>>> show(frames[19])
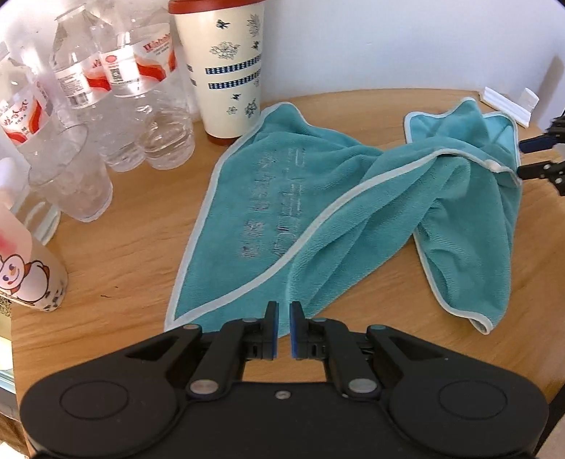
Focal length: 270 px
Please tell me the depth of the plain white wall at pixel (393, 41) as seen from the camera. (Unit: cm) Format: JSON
{"result_cm": 28.6}
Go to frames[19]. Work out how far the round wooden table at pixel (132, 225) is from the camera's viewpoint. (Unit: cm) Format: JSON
{"result_cm": 24.3}
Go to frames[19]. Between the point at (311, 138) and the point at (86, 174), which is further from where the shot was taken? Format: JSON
{"result": "point at (311, 138)"}
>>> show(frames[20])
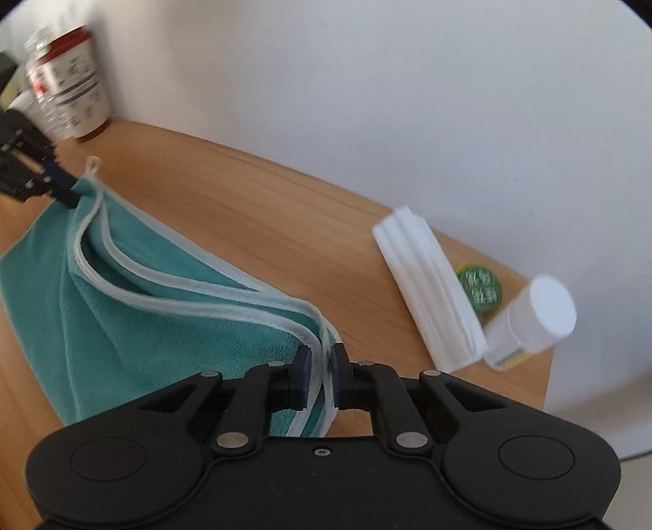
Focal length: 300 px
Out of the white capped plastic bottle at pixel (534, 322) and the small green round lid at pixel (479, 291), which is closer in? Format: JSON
{"result": "white capped plastic bottle"}
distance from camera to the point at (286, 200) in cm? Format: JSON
{"result_cm": 26.9}
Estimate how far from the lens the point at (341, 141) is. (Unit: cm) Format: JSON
{"result_cm": 25.4}
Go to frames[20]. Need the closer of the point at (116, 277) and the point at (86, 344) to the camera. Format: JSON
{"result": "point at (86, 344)"}
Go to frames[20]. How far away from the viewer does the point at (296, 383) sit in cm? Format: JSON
{"result_cm": 9.4}
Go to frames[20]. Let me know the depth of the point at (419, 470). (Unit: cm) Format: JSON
{"result_cm": 4.9}
